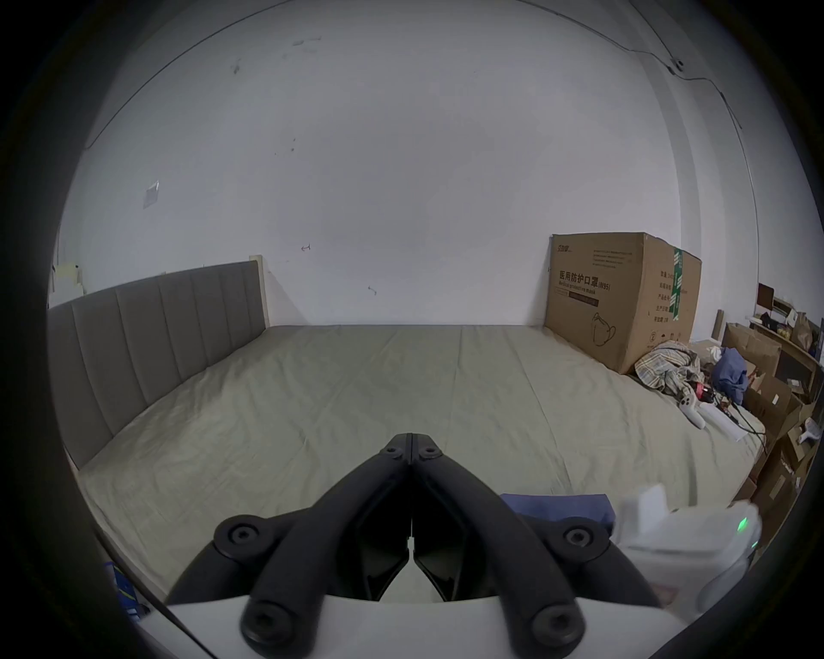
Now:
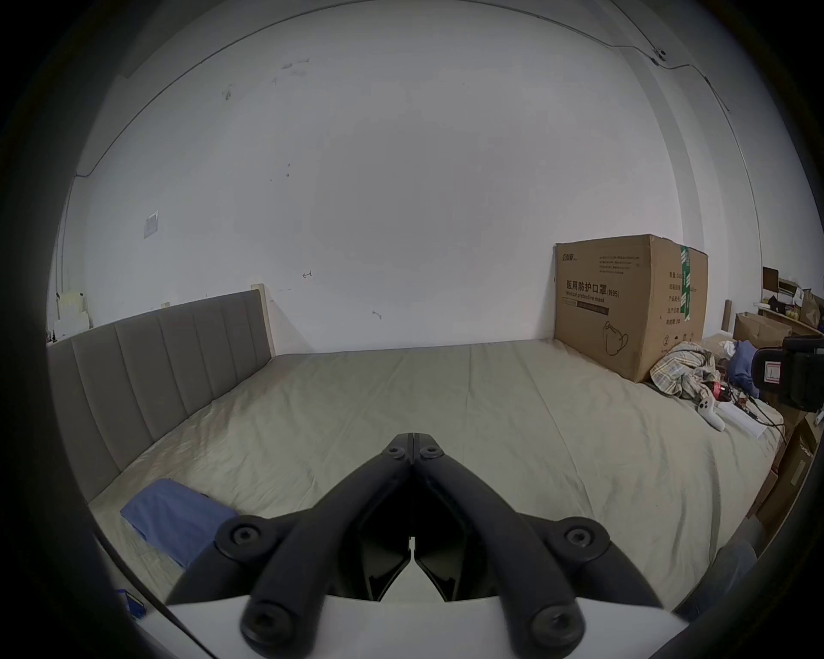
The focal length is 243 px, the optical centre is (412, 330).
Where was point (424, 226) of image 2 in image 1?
[424, 207]
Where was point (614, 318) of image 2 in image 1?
[603, 310]
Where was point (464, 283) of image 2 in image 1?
[459, 265]
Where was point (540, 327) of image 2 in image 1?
[531, 314]
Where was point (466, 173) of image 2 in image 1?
[469, 158]
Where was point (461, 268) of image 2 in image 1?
[458, 250]
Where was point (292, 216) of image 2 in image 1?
[295, 190]
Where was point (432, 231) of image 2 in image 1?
[432, 212]
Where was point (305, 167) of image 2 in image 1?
[310, 142]
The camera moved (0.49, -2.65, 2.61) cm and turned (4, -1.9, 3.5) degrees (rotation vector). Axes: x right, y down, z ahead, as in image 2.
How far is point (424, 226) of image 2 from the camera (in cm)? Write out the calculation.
Match in image 1: (424, 207)
Lens distortion: too large to triangulate
Estimated depth ≈ 105.0 cm
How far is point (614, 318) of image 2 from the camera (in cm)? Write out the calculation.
Match in image 1: (603, 310)
Lens distortion: too large to triangulate
Estimated depth ≈ 70.1 cm
